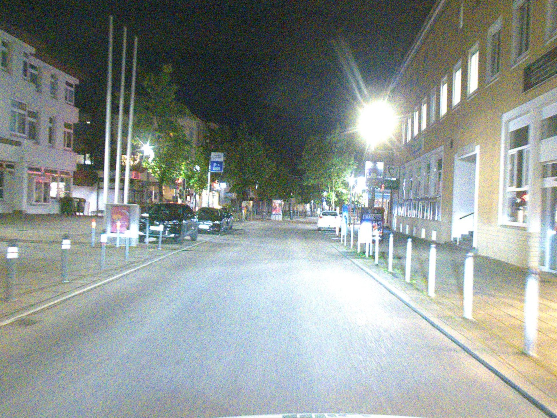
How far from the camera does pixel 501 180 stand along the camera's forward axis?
1767 cm

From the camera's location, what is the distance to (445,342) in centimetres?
658

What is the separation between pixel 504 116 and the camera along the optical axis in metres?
17.6

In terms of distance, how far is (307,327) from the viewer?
7267mm

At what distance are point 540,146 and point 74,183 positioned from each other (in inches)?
1716

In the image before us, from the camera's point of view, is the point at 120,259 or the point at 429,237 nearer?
the point at 120,259

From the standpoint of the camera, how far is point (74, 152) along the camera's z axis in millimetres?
49788

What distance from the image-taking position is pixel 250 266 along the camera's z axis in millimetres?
14710

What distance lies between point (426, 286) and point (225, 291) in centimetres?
407

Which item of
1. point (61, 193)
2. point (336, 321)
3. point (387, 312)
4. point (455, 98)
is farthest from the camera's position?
point (61, 193)

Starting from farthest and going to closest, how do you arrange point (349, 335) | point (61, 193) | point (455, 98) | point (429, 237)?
point (61, 193) → point (429, 237) → point (455, 98) → point (349, 335)

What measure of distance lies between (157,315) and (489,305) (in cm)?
526

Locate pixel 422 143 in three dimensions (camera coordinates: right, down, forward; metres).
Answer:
(8.20, -3.57, 31.79)

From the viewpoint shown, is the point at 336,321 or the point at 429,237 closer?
the point at 336,321

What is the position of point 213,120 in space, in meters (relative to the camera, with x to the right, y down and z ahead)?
(-7.15, -9.32, 62.46)

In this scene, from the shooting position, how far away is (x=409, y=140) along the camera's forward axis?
38268mm

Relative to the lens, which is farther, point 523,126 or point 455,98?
point 455,98

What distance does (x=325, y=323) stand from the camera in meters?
7.54

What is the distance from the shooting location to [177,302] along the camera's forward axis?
882 cm

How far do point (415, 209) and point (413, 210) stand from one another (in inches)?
17.1

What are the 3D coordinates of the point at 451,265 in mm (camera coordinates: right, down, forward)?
(4962, 1532, 15954)

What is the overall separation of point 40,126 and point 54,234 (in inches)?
892

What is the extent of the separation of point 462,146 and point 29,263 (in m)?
17.0
